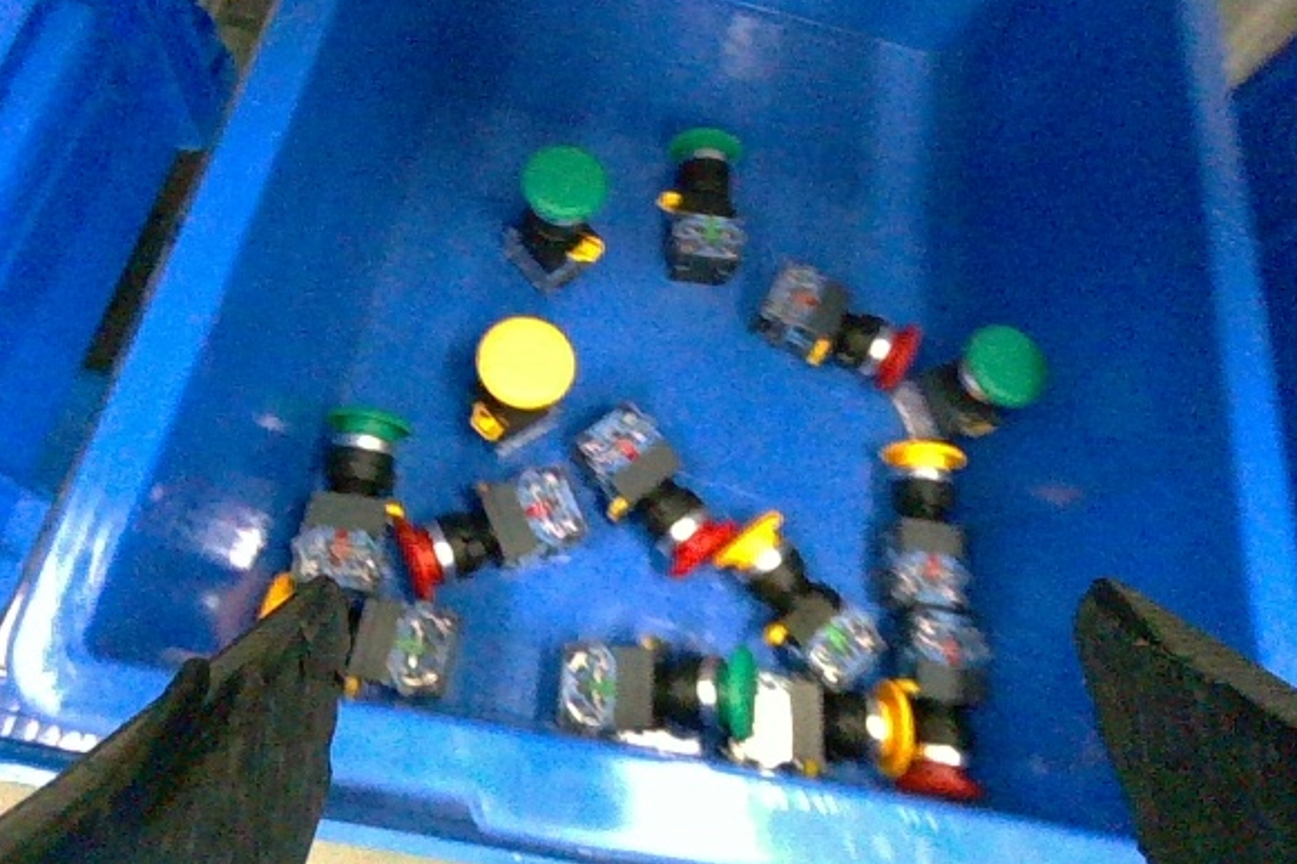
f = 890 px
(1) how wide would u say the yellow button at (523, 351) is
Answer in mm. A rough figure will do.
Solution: ~39 mm.
